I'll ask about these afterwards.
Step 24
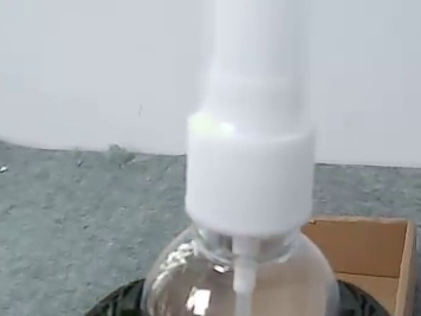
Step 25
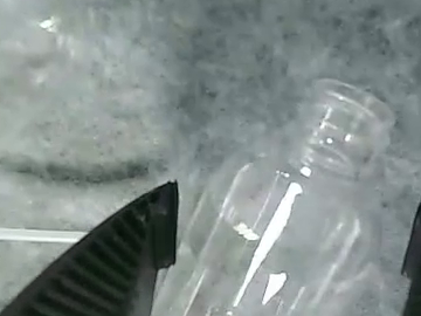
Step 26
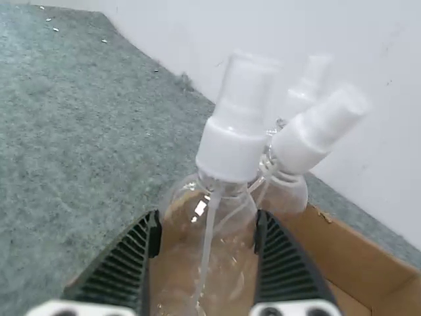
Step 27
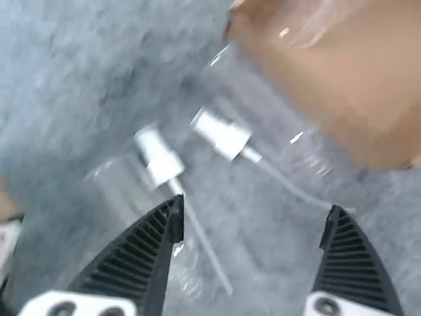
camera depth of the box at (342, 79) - 24.0 cm
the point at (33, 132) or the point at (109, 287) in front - The point at (109, 287)
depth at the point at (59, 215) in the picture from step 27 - 22.7 cm
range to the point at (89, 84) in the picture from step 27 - 23.0 cm
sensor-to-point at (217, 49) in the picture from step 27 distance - 23.8 cm
